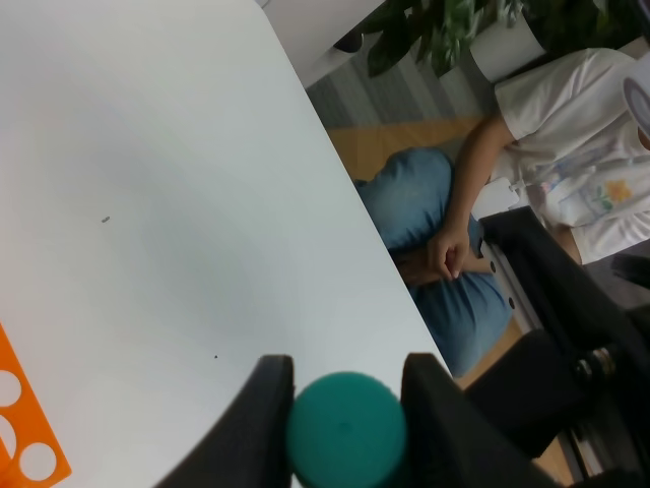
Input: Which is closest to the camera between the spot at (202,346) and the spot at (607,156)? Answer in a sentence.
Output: Depth-wise, of the spot at (202,346) and the spot at (607,156), the nearer is the spot at (202,346).
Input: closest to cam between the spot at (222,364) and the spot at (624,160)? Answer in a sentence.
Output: Between the spot at (222,364) and the spot at (624,160), the one that comes first in depth is the spot at (222,364).
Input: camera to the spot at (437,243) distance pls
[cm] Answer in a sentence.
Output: The depth of the spot at (437,243) is 108.7 cm.
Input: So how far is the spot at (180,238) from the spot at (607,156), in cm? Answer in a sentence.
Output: A straight line from the spot at (180,238) to the spot at (607,156) would be 86.0 cm long.
